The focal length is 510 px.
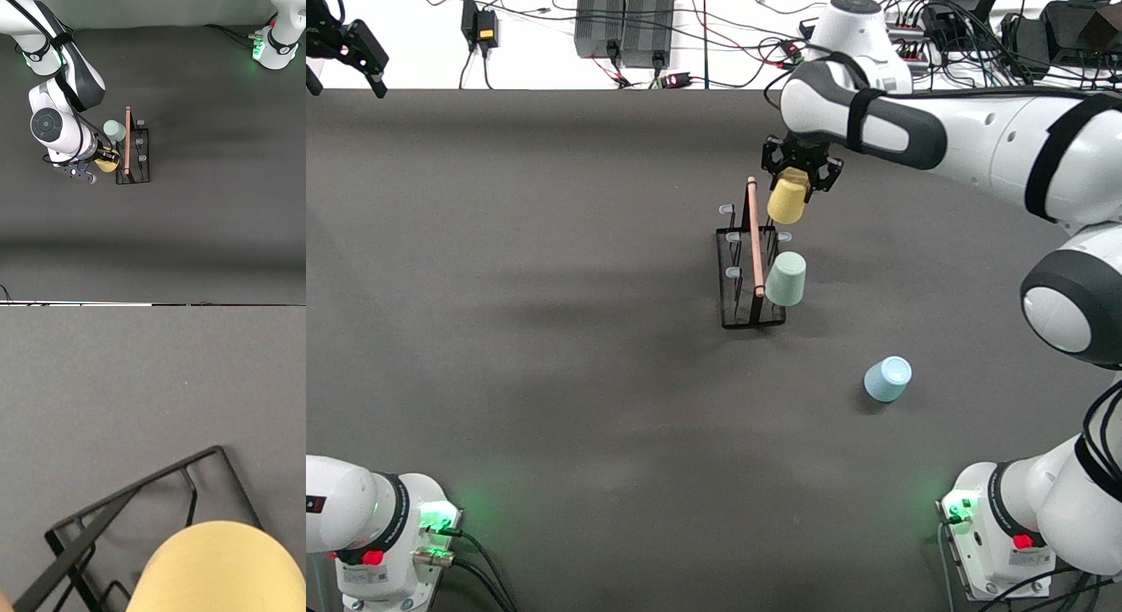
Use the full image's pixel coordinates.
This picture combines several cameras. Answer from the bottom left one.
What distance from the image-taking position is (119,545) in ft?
1.146

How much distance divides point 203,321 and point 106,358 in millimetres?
62

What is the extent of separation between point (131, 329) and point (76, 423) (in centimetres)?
6.8

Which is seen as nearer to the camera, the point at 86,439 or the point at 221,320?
the point at 221,320

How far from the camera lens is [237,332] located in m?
0.305

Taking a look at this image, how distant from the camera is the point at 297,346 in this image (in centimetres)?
29.9

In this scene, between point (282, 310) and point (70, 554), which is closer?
point (70, 554)

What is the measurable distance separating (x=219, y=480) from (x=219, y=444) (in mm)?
23

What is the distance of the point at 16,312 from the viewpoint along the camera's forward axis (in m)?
0.331

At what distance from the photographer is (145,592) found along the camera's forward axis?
0.147 metres

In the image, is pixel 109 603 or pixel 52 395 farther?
pixel 109 603

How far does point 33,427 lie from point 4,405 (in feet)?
0.071

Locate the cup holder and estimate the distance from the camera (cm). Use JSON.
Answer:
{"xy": [138, 500], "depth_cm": 34.0}

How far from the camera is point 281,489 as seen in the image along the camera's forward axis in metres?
0.318

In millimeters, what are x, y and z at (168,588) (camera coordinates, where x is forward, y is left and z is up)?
(139, -4, -36)

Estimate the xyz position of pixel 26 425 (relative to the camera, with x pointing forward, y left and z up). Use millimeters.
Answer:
(345, 79, 20)

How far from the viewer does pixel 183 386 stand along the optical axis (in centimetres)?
31.8

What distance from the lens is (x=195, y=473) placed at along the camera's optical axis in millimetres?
328
